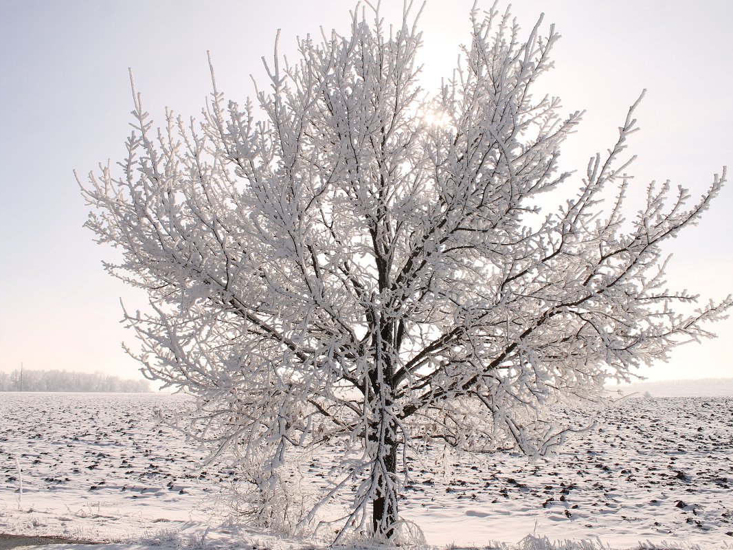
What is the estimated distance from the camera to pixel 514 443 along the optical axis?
19.8ft

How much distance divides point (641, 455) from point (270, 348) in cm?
1304

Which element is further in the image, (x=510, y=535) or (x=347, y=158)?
(x=510, y=535)

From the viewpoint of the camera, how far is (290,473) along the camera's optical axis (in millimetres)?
9759

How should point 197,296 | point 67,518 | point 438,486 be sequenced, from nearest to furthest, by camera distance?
1. point 197,296
2. point 67,518
3. point 438,486

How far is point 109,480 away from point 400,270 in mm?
10081

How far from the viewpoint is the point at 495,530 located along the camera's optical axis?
27.2 ft

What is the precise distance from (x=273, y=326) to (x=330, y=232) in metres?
1.80

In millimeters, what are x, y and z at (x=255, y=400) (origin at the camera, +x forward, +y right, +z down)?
(5855, -1415, 1605)

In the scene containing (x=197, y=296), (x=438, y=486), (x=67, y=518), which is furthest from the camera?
(x=438, y=486)

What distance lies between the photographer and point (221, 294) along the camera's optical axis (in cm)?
540

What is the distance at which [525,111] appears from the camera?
5.64 m

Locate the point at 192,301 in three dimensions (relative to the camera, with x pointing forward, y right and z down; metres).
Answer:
(5.33, -2.03, 0.31)

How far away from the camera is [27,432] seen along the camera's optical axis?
18.2 meters

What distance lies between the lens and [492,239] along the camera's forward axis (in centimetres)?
548

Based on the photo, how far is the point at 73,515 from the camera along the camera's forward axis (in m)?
7.92

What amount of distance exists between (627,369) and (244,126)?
17.5ft

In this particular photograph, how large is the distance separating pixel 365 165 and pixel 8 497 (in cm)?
1024

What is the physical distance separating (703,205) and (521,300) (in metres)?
2.25

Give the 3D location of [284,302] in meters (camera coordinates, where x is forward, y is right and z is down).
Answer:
(5.37, -0.96, 0.33)

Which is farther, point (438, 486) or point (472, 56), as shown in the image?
point (438, 486)

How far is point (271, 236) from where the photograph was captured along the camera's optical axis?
5.29m

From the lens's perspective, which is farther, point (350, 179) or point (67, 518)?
point (67, 518)
